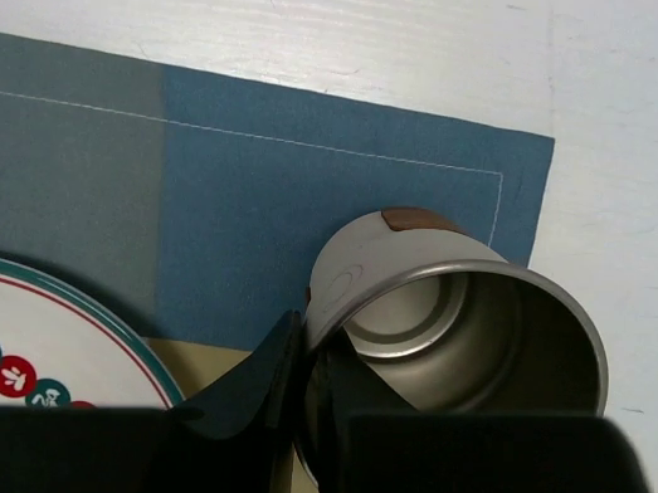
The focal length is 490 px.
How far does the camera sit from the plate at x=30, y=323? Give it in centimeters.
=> 19.7 cm
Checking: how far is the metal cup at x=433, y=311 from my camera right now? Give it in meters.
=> 0.187 m
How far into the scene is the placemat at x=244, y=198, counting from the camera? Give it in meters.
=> 0.205 m
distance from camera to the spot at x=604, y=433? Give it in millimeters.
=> 32 mm
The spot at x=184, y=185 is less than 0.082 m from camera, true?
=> no
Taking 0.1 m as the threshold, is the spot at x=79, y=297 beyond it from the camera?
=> yes
